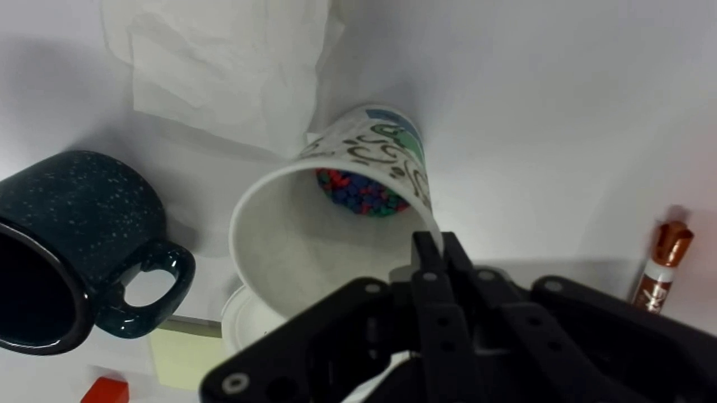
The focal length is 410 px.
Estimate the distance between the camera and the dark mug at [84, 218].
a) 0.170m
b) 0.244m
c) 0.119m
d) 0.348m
b) 0.244m
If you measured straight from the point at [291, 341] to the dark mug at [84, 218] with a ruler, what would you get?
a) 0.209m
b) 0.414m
a) 0.209m
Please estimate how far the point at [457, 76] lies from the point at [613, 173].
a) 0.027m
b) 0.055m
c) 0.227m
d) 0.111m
d) 0.111m
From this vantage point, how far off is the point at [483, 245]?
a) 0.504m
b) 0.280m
b) 0.280m
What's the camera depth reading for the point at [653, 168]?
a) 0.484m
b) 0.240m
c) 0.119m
b) 0.240m
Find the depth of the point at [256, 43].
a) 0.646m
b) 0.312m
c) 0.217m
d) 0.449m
c) 0.217m
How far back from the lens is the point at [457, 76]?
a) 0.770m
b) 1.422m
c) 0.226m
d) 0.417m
c) 0.226m
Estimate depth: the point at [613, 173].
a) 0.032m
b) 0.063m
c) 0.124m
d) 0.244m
d) 0.244m
